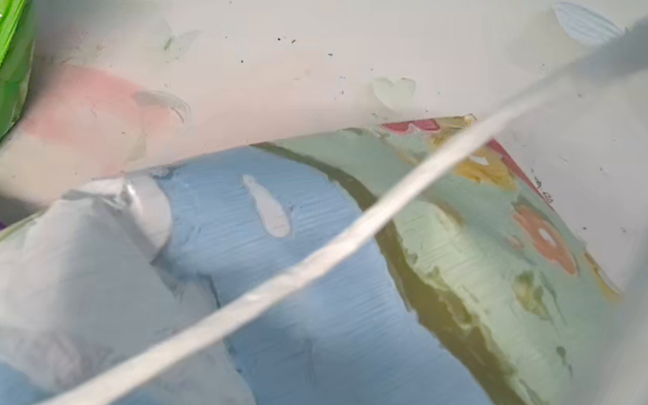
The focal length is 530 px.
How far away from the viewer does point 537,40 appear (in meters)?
0.475

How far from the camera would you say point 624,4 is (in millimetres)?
497

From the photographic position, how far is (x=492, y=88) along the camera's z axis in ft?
1.477

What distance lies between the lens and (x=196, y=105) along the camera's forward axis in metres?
0.437

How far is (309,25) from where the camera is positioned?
48.4 cm

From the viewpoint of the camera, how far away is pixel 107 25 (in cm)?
48.4

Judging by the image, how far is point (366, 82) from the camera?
45.1 centimetres

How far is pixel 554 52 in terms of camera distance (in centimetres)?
46.9

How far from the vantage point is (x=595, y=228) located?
0.387 m
